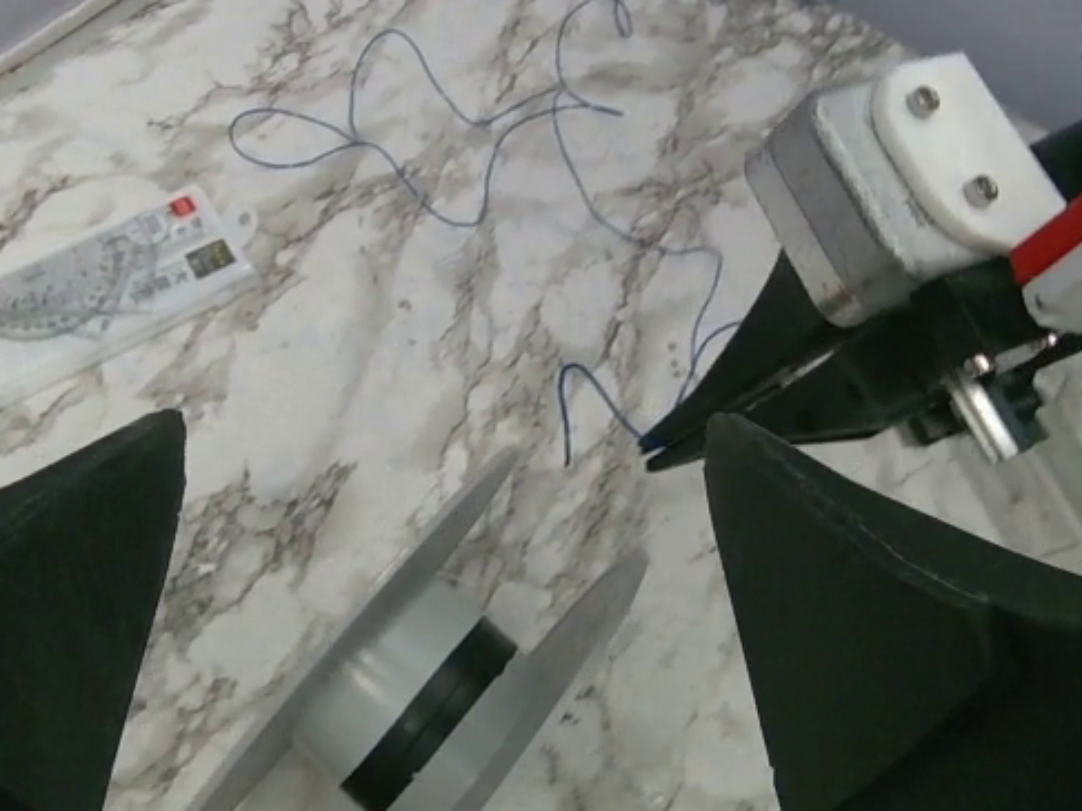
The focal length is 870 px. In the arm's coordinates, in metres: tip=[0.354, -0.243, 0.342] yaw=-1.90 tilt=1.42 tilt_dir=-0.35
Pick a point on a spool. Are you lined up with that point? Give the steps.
Spool: pixel (418, 707)
Going straight down, the gripper lands at: (386, 644)
Gap right in the image ≈ 0.012 m
Gap up in the image ≈ -0.020 m
Image right, in the arm's axes = (cos(yaw), sin(yaw)) = (cos(-1.90), sin(-1.90)) = (-0.323, -0.946)
Image up, in the arm's axes = (-sin(yaw), cos(yaw)) = (0.946, -0.323)
Move = gap right · image right + gap up · image up = 0.012 · (-0.323, -0.946) + (-0.020) · (0.946, -0.323) = (-0.023, -0.005) m
Target = tip + move = (0.354, -0.243) + (-0.023, -0.005) = (0.331, -0.248) m
Distance to move = √((-0.023)² + (-0.005)²) = 0.024 m
Lined up (within 0.02 m)? 0.024 ≥ 0.02, so no
